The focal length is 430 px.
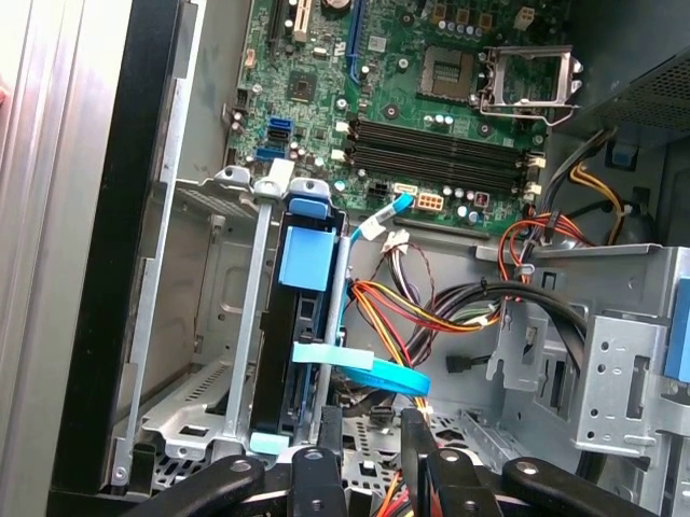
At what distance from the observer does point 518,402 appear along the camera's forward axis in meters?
0.321

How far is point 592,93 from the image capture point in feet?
0.988

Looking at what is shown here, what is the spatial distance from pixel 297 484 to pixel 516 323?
241 mm

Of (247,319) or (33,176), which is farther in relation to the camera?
(33,176)

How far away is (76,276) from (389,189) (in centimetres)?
26.5

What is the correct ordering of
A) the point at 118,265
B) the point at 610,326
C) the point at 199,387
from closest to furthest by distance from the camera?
the point at 118,265 < the point at 610,326 < the point at 199,387

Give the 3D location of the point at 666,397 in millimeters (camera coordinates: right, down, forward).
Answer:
(147, 61, 193)

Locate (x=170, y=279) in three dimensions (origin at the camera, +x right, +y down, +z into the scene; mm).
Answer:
(-108, 9, 264)

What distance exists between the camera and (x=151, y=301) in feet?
0.589

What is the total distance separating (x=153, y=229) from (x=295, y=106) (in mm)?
196

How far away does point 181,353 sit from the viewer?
298mm

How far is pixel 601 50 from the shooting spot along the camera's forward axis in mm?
298

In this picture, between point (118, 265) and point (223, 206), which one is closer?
point (118, 265)

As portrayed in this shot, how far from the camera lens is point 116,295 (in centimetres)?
17.1

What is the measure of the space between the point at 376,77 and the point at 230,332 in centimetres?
23.6

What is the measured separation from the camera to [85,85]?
0.347 metres

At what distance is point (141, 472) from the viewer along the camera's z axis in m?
0.177

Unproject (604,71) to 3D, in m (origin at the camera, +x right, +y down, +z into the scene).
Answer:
(0.179, -0.133, 0.290)

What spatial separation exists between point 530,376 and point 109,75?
40.3 cm

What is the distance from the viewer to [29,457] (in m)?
0.343

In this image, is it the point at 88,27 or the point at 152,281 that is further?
the point at 88,27

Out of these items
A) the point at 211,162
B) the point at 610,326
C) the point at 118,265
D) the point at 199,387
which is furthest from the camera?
the point at 211,162

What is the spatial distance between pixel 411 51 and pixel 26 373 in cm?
40.6
